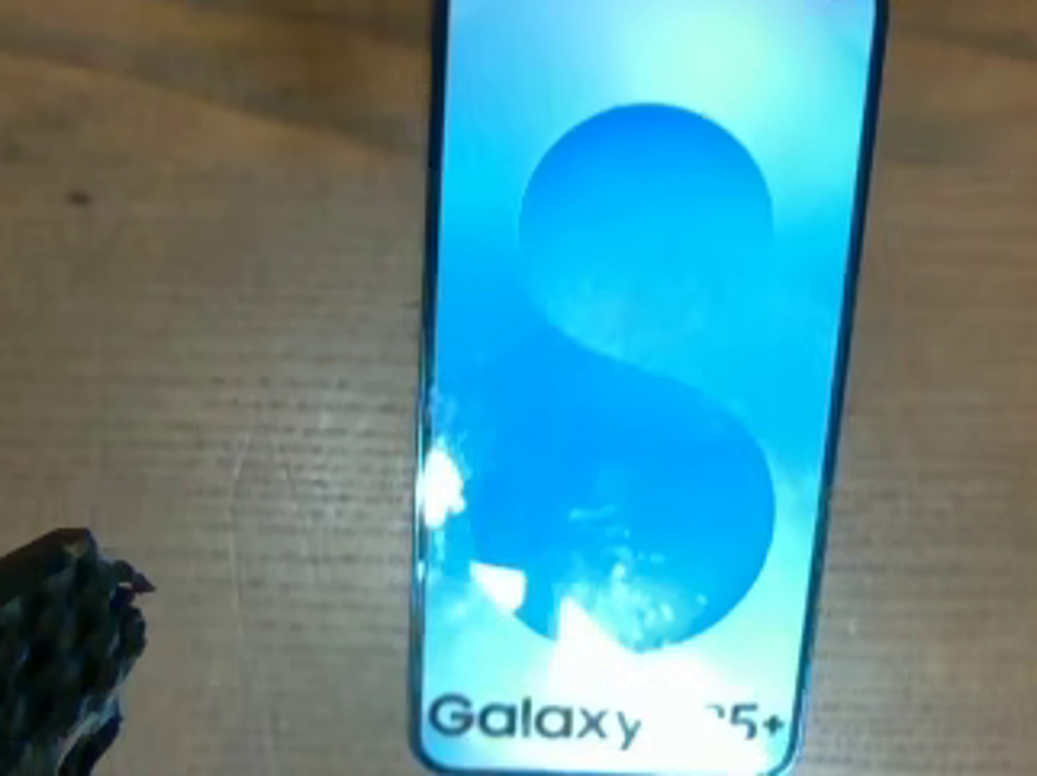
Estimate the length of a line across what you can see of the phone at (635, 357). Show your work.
Real size ≈ 7.4 cm
Opposite edges: (423, 346), (841, 368)
Size in the image = √((841 - 423)² + (368 - 346)²) = 419 px
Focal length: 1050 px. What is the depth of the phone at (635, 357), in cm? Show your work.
Distance from the camera = focal length · real size / size in the image = 1050 · 7.4 / 419 = 18.5 cm
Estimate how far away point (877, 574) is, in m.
0.20
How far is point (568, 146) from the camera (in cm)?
17.6
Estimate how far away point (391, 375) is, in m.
0.19
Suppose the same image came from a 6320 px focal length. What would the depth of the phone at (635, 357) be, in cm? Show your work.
Distance from the camera = focal length · real size / size in the image = 6320 · 7.4 / 419 = 111.6 cm
